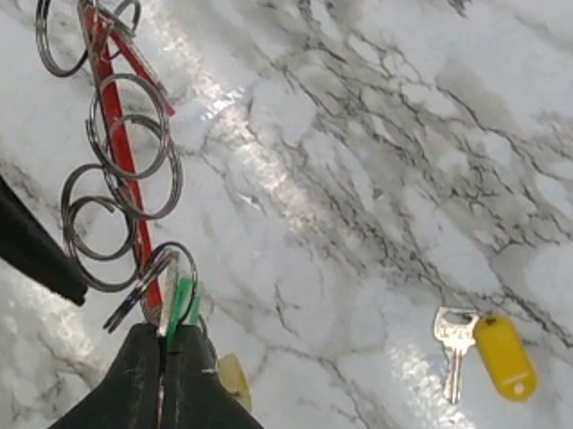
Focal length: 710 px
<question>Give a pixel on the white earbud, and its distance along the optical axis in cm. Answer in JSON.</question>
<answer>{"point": null, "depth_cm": null}</answer>
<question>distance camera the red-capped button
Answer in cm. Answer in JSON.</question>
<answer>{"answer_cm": null}</answer>
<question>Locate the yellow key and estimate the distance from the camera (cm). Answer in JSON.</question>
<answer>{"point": [507, 358], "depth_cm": 39.5}</answer>
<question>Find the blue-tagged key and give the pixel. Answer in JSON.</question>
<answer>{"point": null}</answer>
